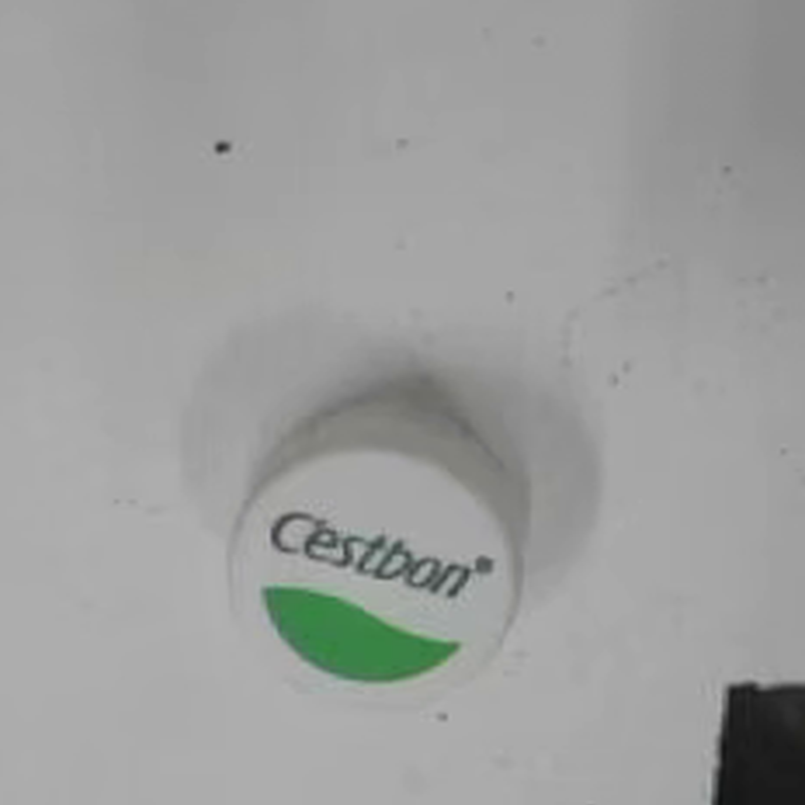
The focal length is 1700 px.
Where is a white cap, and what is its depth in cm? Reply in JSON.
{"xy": [379, 536], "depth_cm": 18.2}
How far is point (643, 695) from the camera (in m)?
0.19
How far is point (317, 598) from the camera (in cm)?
18.5
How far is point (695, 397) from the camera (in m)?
0.18
